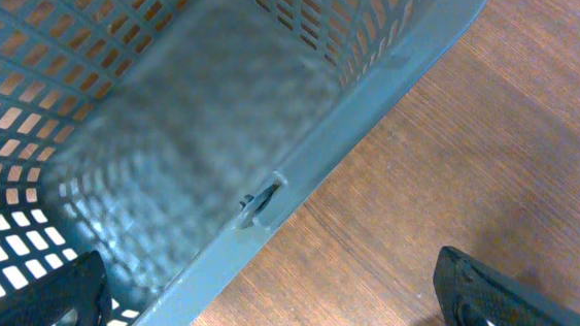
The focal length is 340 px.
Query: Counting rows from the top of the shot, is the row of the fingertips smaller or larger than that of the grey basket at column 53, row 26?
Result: The row number is larger for the fingertips.
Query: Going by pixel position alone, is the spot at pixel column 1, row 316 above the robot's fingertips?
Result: No.
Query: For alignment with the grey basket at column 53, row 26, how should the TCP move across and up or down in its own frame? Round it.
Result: You point straight at the grey basket after moving 19 centimeters to the left and 4 centimeters up.
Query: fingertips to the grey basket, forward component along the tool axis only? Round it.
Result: Along the tool axis, the grey basket sits beyond the tool tip by 24 centimeters.
